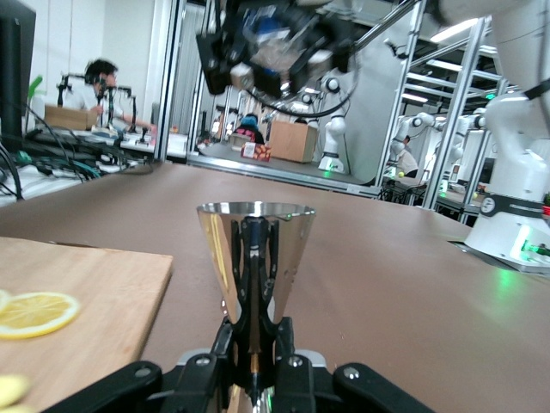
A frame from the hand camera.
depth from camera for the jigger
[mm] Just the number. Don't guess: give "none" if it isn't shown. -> 115
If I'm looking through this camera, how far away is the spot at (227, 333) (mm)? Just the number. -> 143
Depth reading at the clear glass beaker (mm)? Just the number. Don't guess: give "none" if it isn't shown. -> none
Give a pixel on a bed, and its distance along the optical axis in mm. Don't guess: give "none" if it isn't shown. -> none
